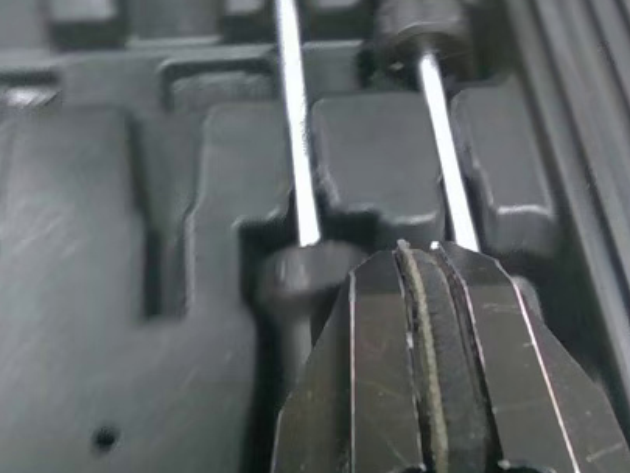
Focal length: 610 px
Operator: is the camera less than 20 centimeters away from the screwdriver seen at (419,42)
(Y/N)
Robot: Y
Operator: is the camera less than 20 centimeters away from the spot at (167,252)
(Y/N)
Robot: Y
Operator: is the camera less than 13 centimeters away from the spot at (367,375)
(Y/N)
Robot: Y
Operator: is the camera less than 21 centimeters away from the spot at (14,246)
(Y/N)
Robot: Y
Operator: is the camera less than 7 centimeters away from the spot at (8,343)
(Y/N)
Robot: N
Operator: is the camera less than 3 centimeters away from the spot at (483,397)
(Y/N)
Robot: N
